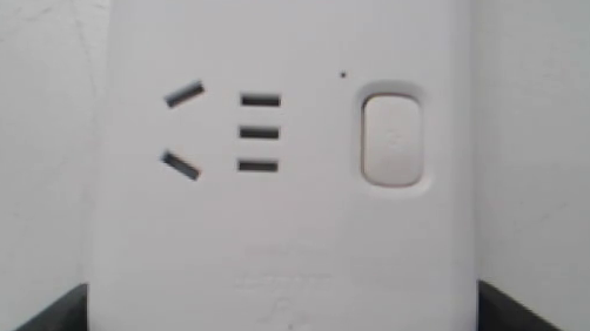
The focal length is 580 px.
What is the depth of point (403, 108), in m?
0.109
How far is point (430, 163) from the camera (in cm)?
10.7
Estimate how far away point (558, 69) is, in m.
0.142
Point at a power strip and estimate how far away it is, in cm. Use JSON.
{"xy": [285, 231], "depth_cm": 10.2}
